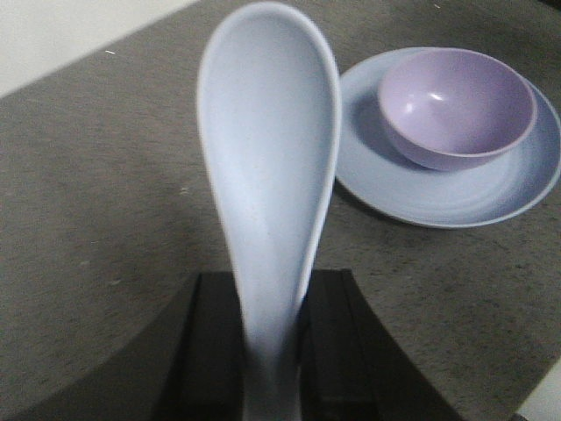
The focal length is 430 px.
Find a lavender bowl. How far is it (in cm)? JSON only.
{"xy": [457, 107], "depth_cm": 44.6}
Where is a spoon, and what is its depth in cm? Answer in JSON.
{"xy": [269, 98], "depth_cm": 11.4}
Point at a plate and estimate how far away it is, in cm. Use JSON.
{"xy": [489, 193], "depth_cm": 40.1}
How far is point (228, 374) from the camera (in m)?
0.079
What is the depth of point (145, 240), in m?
0.413
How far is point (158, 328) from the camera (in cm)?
8.7
